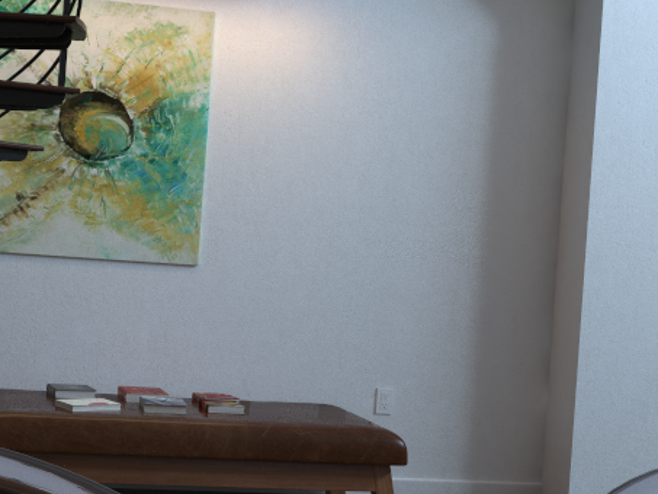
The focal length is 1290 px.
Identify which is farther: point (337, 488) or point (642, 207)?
point (642, 207)

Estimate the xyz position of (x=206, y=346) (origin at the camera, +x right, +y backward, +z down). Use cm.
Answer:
(-58, -608, 47)

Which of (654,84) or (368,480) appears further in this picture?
(654,84)

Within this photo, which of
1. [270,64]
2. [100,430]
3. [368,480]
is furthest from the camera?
[270,64]

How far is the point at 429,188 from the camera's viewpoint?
637 centimetres

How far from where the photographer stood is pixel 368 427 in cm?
539

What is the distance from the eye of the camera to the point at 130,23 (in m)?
5.96

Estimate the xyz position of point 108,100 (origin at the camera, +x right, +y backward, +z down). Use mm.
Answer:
(-1025, -5929, -678)

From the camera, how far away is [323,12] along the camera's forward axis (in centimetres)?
622

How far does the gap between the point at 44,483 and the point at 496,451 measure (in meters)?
5.94

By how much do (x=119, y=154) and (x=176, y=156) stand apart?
0.27m

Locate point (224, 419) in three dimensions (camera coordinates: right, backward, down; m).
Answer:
(-0.43, -5.27, 0.71)

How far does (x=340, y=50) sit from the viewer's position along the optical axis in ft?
20.5

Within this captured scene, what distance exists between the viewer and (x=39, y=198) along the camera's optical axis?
19.2ft

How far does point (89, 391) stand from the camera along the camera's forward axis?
556cm

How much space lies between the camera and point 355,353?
6.27m

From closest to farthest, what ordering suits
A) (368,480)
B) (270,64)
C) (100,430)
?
(100,430) → (368,480) → (270,64)

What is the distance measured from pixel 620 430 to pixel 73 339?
2.66 meters

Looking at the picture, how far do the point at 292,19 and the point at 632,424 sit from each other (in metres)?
2.55

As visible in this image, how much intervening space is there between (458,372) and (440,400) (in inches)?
6.4

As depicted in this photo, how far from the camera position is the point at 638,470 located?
6.35 m

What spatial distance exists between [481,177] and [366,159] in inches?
23.6

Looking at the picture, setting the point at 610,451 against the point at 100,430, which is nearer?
the point at 100,430
